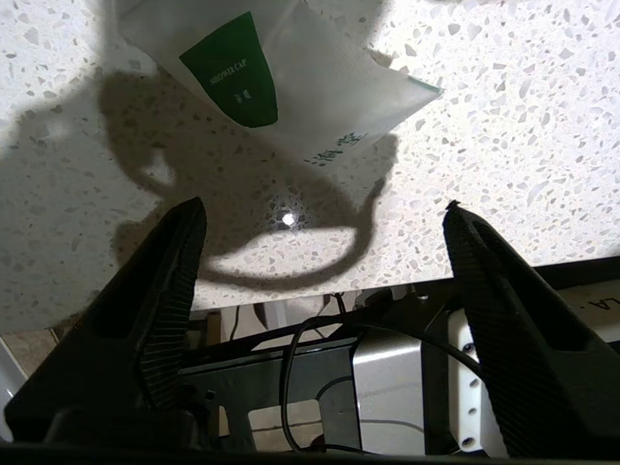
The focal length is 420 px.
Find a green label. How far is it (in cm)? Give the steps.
Location: (227, 63)
Edges: (212, 32), (276, 121)
Apparent size = sqrt((276 - 212)^2 + (121 - 32)^2) = 110 px
True size: about 2.9 cm
Distance = focal length * true size / apparent size = 420 * 2.9 / 110 = 11.1 cm
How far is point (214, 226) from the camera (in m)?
0.183
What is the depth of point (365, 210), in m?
0.189
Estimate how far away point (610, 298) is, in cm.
31.4
